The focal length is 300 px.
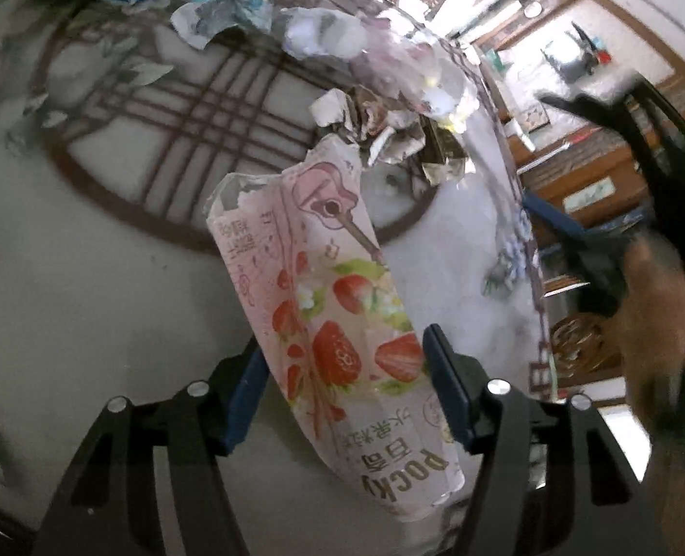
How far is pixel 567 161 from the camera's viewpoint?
5.984ft

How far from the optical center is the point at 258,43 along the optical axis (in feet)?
0.651

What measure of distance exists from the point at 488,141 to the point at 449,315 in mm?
347

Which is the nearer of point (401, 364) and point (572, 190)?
point (401, 364)

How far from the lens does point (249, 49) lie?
0.625ft

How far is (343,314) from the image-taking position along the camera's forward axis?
3.97 inches

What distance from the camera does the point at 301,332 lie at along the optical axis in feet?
0.350

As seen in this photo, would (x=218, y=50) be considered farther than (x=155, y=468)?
Yes

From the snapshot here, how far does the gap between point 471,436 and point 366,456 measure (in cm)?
4.5

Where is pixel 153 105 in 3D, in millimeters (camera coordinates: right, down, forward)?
(-122, -106, 137)

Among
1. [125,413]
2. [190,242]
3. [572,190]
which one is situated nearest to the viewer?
[125,413]

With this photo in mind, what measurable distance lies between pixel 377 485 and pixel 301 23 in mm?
294

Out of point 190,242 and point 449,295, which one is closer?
point 190,242

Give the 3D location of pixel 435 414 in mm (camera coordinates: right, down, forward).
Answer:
(33, 50, 96)

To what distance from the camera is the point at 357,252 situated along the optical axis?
0.348 feet

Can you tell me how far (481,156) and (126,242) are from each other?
1.389 ft

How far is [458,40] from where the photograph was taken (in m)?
3.144

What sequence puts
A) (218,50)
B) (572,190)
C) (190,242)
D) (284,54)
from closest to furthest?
(190,242), (218,50), (284,54), (572,190)

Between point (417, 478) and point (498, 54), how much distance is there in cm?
434.5

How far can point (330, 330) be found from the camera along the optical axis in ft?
0.331

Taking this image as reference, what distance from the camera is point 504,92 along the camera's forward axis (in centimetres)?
233.5

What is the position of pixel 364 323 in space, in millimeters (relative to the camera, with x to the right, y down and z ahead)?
(7, 15, 100)

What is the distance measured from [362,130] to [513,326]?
25.9 cm
